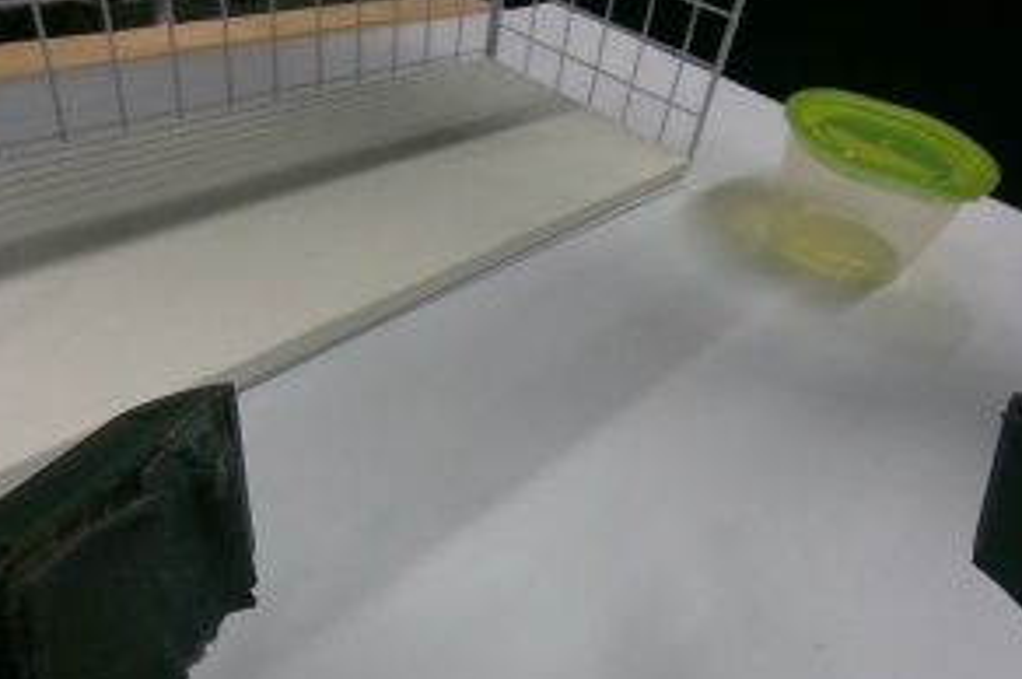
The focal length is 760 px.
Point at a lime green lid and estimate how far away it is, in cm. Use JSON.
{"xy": [873, 138], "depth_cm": 37.8}
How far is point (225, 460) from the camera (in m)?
0.09
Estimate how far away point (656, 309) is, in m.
0.33
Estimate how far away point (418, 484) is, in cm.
23.4
